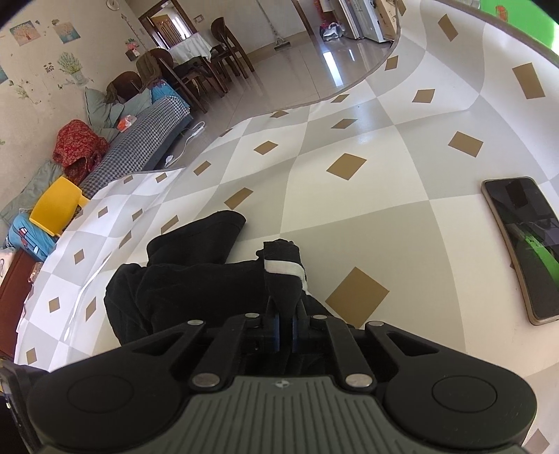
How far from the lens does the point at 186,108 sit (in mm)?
1960

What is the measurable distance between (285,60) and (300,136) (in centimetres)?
281.9

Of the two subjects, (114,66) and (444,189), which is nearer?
(444,189)

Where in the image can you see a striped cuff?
(283, 267)

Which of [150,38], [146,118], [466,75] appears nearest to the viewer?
[466,75]

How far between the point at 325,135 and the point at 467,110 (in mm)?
270

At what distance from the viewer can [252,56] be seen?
11.551ft

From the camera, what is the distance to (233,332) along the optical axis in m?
0.082

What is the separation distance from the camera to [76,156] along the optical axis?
110.4cm

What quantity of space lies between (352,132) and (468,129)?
0.668 ft

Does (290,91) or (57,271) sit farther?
(290,91)

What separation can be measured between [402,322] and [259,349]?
5.59 inches

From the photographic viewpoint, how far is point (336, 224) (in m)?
0.280

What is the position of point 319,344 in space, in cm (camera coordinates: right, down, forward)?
(1.4, 3.8, 9.0)

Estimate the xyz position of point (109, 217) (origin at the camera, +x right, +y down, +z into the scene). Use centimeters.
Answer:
(-59.7, -8.9, 76.5)

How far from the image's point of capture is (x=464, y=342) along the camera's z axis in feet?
0.489

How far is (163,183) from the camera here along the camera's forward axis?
2.771 feet

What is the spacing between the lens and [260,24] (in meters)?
3.267
